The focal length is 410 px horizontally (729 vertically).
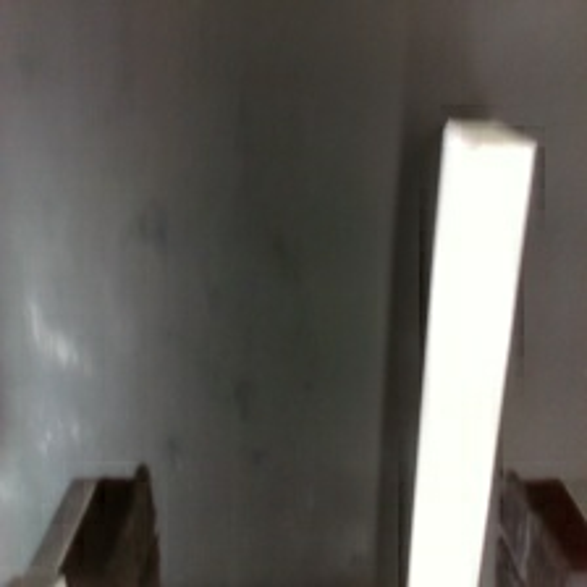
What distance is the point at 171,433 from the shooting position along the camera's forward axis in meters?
0.199

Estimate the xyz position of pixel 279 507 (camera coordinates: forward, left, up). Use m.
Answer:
(0.210, 0.009, -0.062)

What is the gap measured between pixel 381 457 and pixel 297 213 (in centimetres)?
8.3

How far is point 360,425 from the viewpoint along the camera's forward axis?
20.3 centimetres

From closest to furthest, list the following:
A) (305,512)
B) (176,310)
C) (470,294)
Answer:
(470,294) < (176,310) < (305,512)

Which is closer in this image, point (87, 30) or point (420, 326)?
point (87, 30)

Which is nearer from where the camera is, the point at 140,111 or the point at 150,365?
the point at 140,111

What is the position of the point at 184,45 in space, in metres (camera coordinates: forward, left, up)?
(0.163, 0.044, 0.054)

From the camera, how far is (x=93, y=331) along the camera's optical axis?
0.186 meters

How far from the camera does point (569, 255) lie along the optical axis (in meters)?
0.189

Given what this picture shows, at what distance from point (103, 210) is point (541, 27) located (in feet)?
0.609

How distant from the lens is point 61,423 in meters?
0.195

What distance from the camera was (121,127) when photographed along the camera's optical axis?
169 millimetres

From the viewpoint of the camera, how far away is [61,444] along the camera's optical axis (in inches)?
7.77

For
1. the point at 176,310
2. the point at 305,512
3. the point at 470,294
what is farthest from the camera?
the point at 305,512

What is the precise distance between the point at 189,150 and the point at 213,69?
2.1 cm

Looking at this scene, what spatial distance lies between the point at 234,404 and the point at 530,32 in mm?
156

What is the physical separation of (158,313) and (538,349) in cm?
17.8

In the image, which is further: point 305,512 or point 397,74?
point 305,512

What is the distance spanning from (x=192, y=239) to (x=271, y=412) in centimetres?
5.9

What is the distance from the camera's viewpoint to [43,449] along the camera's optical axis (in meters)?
0.198

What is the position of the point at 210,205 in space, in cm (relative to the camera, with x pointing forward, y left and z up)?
(17.7, 3.7, 2.0)

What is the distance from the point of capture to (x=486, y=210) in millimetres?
151
